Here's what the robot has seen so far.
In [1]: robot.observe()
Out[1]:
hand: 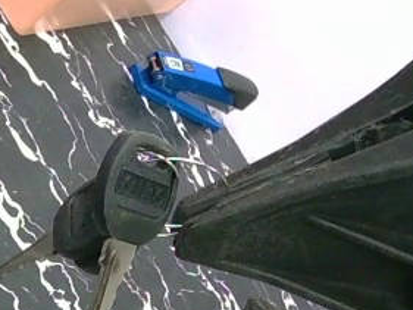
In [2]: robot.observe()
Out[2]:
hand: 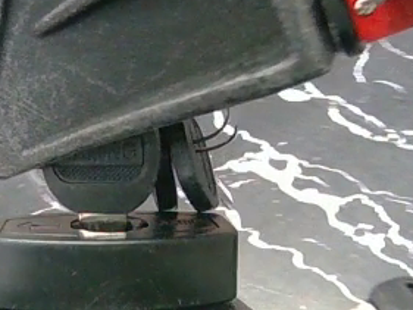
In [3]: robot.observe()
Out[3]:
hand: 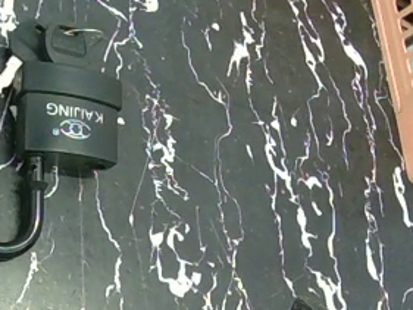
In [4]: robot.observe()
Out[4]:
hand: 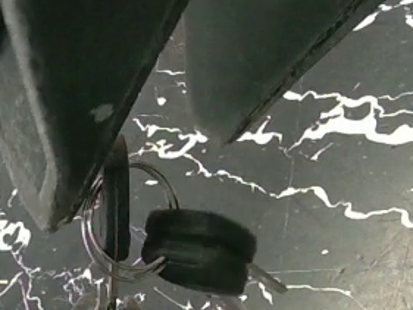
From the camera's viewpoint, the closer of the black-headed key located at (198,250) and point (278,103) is the black-headed key located at (198,250).
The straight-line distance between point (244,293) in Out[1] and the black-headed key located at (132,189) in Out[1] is 16.0 inches.
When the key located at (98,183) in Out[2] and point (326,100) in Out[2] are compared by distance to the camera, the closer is the key located at (98,183) in Out[2].
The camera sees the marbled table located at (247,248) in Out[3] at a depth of 14.7 inches.
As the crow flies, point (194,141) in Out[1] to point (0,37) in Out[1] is 9.5 inches.
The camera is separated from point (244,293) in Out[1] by 20.7 inches.
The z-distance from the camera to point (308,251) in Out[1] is 6.5 inches.
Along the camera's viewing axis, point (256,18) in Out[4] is 4.8 inches out.
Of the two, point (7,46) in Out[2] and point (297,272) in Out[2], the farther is point (297,272) in Out[2].
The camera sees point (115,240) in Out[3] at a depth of 12.3 inches.
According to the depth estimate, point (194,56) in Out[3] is 16.1 inches from the camera.
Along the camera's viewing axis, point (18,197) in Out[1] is 13.3 inches out.
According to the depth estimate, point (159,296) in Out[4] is 11.5 inches from the camera.
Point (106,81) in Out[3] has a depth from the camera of 12.3 inches.
